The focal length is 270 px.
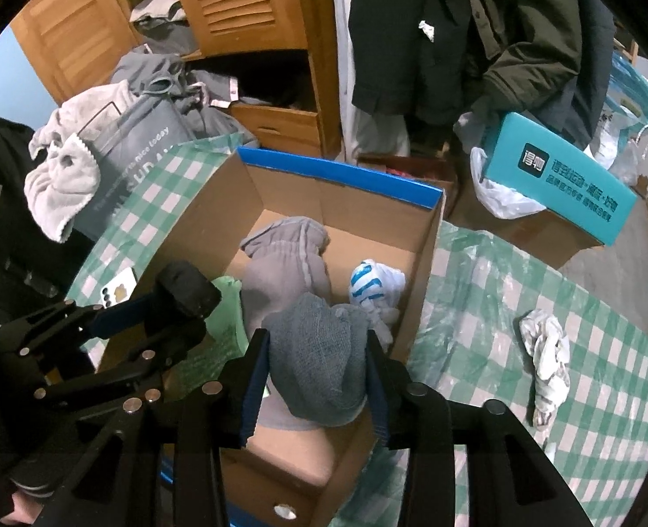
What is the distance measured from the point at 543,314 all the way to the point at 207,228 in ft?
1.29

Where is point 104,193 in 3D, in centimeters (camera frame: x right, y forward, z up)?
(-42.7, 38.8, 14.0)

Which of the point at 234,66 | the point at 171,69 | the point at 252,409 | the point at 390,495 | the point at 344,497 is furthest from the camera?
the point at 234,66

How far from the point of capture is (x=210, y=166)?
416 millimetres

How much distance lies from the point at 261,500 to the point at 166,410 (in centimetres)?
18.1

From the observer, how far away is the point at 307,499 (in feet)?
0.63

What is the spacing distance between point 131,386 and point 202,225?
0.681 feet

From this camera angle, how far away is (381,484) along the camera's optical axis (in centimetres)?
19.0

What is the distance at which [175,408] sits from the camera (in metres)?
0.07

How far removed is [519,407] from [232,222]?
0.40 meters

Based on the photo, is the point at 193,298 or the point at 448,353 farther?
the point at 448,353

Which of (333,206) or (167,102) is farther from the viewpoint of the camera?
(167,102)

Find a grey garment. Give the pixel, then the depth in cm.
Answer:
[282, 258], 26.0 cm

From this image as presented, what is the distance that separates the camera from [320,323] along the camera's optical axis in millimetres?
100

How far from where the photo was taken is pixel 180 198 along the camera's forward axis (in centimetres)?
40.4

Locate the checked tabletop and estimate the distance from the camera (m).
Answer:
(502, 293), 0.263 m

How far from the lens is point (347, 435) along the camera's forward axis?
0.23m

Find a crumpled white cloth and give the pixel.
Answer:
(546, 346)

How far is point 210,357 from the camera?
25.4 cm

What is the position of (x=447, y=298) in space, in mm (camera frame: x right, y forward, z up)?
(133, 271, -37)
